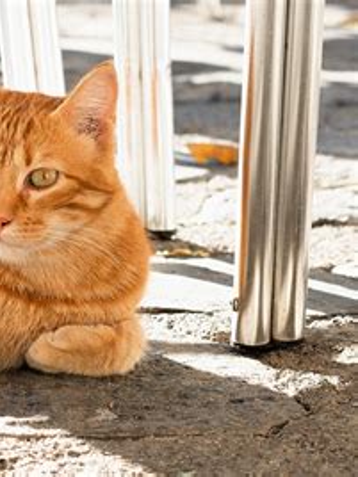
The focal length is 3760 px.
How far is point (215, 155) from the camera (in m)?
2.77
